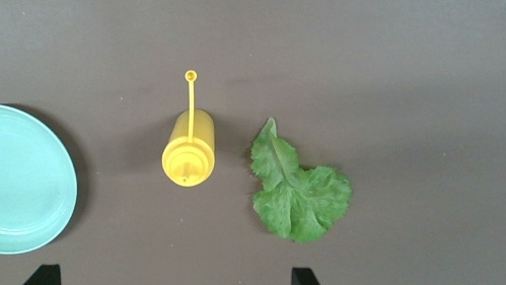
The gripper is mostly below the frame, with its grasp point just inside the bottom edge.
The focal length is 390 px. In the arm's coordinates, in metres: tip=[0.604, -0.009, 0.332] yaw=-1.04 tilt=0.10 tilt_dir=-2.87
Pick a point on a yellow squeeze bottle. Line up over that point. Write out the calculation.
Yellow squeeze bottle: at (188, 156)
Where the gripper would land: (195, 159)
Offset right in the image ≈ -0.007 m
Offset up in the image ≈ 0.003 m
Image right, in the arm's axes = (cos(yaw), sin(yaw)) = (cos(-1.04), sin(-1.04)) = (0.506, -0.862)
Image up, in the arm's axes = (-sin(yaw), cos(yaw)) = (0.862, 0.506)
Move = offset right × image right + offset up × image up = -0.007 × (0.506, -0.862) + 0.003 × (0.862, 0.506) = (-0.001, 0.008) m
Target = tip + move = (0.604, -0.009) + (-0.001, 0.008) = (0.603, -0.001) m
Distance to move = √((-0.001)² + 0.008²) = 0.008 m
Lined up before the move (within 0.02 m)? 0.008 < 0.02, so yes
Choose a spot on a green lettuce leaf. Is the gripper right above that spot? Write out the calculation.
Green lettuce leaf: at (300, 202)
Where the gripper would land: (195, 159)
Offset right in the image ≈ 0.127 m
Offset up in the image ≈ -0.098 m
Image right, in the arm's axes = (cos(yaw), sin(yaw)) = (cos(-1.04), sin(-1.04)) = (0.506, -0.862)
Image up, in the arm's axes = (-sin(yaw), cos(yaw)) = (0.862, 0.506)
Move = offset right × image right + offset up × image up = 0.127 × (0.506, -0.862) + (-0.098) × (0.862, 0.506) = (-0.020, -0.159) m
Target = tip + move = (0.604, -0.009) + (-0.020, -0.159) = (0.584, -0.168) m
Distance to move = √((-0.020)² + (-0.159)²) = 0.160 m
Lined up (within 0.02 m)? 0.160 ≥ 0.02, so no
